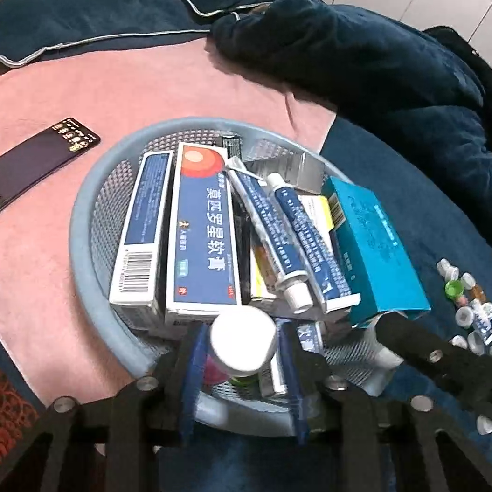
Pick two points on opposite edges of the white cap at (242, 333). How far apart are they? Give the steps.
Real size ≈ 3.0 cm
Opposite edges: (241, 306), (245, 377)
Apparent size = √((245 − 241)² + (377 − 306)²) = 71 px
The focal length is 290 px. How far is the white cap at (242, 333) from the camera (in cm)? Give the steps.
Distance = focal length × real size / apparent size = 290 × 3.0 / 71 = 12.3 cm
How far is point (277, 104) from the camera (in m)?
0.520
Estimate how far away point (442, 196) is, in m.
0.573
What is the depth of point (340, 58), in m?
0.450
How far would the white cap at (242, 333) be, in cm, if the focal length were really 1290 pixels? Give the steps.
Distance = focal length × real size / apparent size = 1290 × 3.0 / 71 = 54.5 cm
